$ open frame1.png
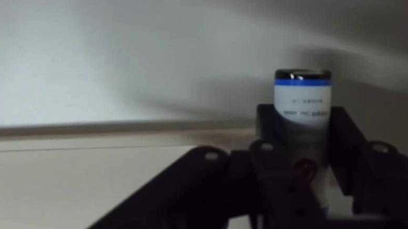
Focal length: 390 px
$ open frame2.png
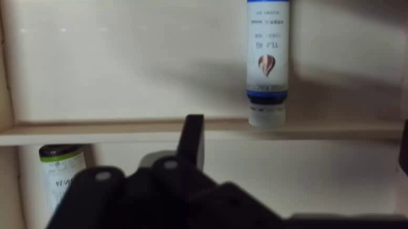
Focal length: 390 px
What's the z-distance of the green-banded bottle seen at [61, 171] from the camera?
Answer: 9.3 in.
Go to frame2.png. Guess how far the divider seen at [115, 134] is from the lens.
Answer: 8.8 in.
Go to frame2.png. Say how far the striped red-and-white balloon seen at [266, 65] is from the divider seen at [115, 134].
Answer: 3.7 in.
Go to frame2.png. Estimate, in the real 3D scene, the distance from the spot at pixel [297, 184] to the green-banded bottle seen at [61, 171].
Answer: 5.6 in.
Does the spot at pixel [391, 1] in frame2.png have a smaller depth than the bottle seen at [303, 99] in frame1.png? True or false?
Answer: False.
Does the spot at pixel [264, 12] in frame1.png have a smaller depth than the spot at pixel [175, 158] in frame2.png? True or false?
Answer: False.
